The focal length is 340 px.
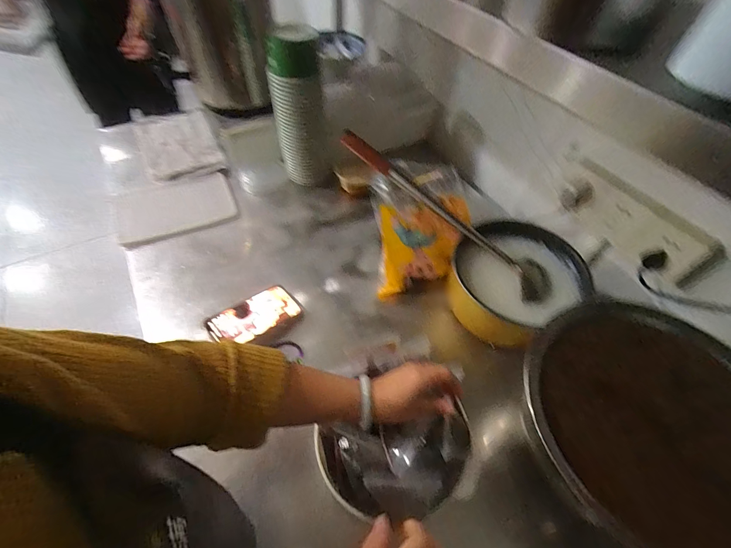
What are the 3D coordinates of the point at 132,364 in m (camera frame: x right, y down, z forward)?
(-0.187, 0.073, 0.271)

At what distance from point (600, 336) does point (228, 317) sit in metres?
0.571

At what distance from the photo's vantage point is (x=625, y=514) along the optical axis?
0.360 meters

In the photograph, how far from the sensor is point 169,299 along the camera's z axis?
665 millimetres

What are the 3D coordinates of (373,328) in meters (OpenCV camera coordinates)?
(0.015, 0.104, 0.641)

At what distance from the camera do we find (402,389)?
40.0 centimetres

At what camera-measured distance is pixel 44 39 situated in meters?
1.140

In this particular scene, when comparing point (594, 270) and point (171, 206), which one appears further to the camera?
point (171, 206)

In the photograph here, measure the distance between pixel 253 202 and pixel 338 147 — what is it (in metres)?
0.249

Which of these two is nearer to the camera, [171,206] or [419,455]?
[419,455]

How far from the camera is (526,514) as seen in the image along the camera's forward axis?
20.22 inches

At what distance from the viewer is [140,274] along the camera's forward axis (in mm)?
664

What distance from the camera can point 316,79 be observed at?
0.658 metres

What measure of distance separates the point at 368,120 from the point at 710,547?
107.2 cm

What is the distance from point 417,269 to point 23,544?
574 millimetres

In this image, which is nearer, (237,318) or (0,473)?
(0,473)

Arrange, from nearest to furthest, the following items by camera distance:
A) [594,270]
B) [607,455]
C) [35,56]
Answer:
[607,455]
[594,270]
[35,56]

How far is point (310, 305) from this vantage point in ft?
2.144

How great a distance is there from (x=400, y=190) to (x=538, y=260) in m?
0.285

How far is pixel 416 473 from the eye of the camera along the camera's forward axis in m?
0.400

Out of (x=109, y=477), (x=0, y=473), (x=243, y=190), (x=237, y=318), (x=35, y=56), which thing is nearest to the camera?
(x=0, y=473)

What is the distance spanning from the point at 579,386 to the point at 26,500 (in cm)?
51.3

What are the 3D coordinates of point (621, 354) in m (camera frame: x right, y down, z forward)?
(0.341, 0.107, 0.451)
